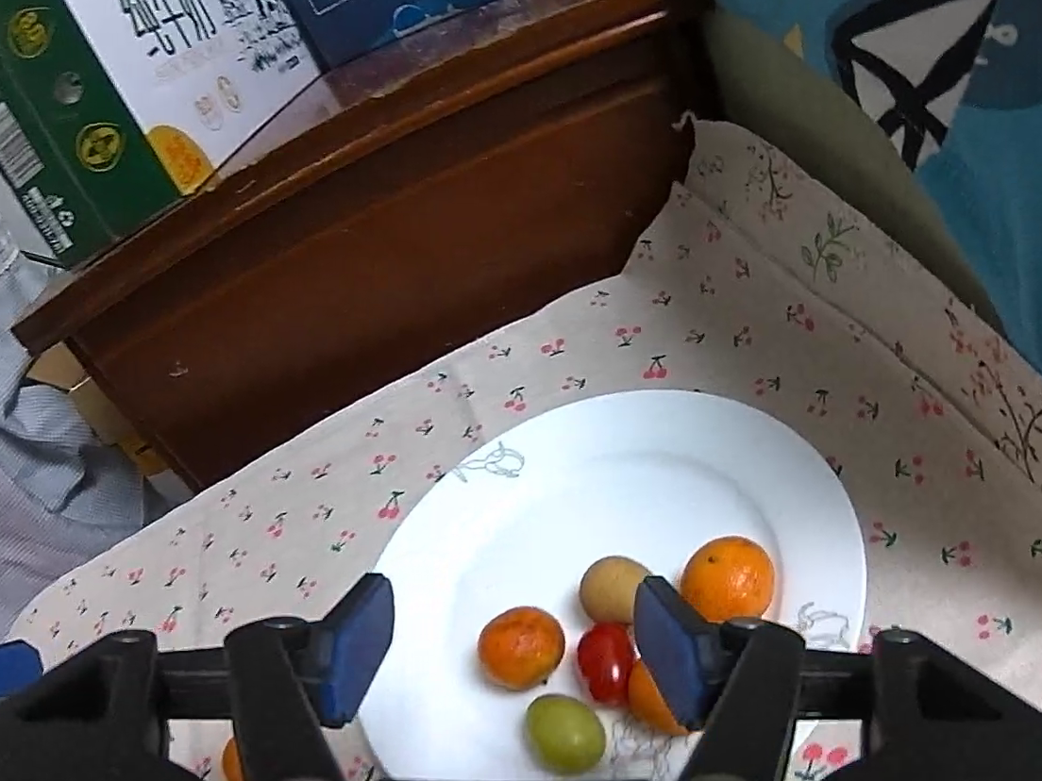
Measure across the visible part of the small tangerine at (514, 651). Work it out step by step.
True size ≈ 3.2 cm
Edge pixels: (480, 665), (564, 631)
Apparent size = √((564 − 480)² + (665 − 631)²) = 91 px
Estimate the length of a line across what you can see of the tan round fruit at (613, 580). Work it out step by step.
True size ≈ 2.6 cm
Edge pixels: (597, 623), (624, 556)
Apparent size = √((624 − 597)² + (623 − 556)²) = 72 px
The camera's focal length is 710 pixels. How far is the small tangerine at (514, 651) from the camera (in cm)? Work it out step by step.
Depth = focal length × true size / apparent size = 710 × 3.2 / 91 = 25.0 cm
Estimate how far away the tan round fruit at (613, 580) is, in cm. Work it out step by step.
Depth = focal length × true size / apparent size = 710 × 2.6 / 72 = 25.6 cm
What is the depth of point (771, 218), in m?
0.298
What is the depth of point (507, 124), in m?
0.369
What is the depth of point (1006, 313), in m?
0.165
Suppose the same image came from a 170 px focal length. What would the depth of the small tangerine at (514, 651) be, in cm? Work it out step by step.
Depth = focal length × true size / apparent size = 170 × 3.2 / 91 = 6.0 cm
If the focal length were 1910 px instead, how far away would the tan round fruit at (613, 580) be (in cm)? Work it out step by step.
Depth = focal length × true size / apparent size = 1910 × 2.6 / 72 = 69.0 cm
